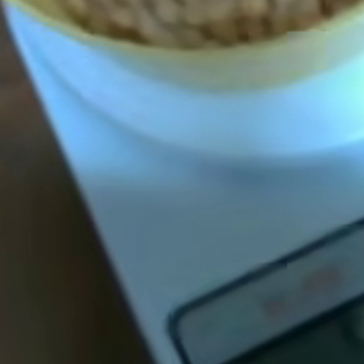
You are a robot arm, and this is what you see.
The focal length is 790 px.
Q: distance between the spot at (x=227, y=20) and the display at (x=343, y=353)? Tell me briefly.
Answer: About 3.3 in.
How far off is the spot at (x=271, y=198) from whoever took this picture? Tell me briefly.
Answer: 8.0 in from the camera.
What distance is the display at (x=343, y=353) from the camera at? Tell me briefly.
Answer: The depth is 7.5 in.
